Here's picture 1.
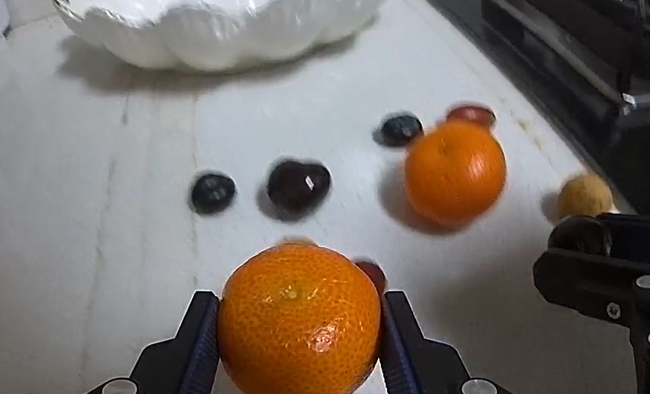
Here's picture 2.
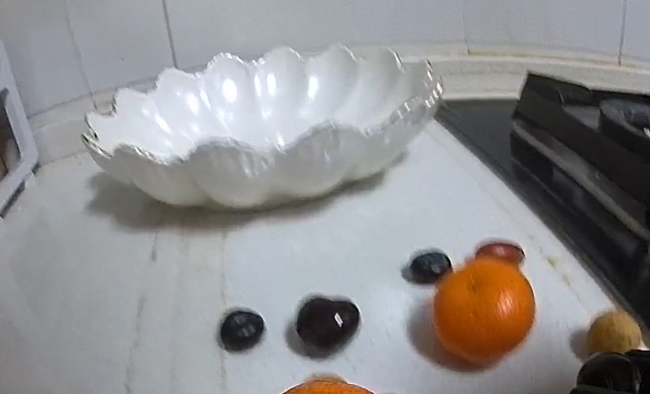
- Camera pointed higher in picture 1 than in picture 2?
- no
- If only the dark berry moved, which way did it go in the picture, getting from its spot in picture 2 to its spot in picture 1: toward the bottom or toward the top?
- toward the top
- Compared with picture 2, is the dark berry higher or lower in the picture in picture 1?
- higher
